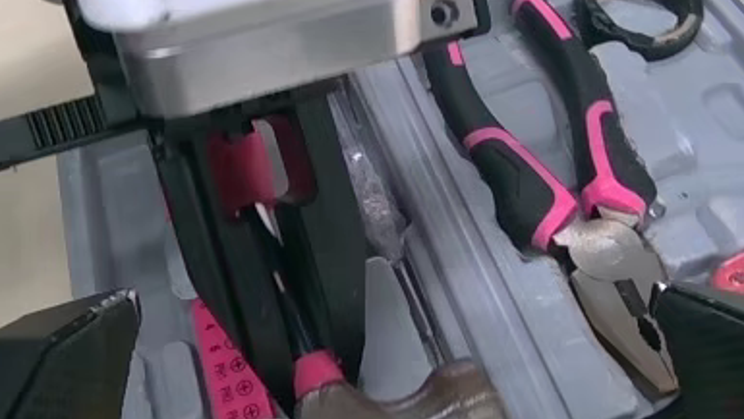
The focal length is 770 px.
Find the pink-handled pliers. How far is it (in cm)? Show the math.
Location: (586, 232)
Opposite edges: (511, 237), (644, 166)
Span in pixels = √((644 - 511)² + (237 - 166)²) = 151 px
Actual span ≈ 4.9 cm
Distance = focal length × actual span / span in pixels = 770 × 4.9 / 151 = 25.0 cm
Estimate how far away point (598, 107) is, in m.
0.249
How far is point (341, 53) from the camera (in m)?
0.103
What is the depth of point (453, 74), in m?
0.262
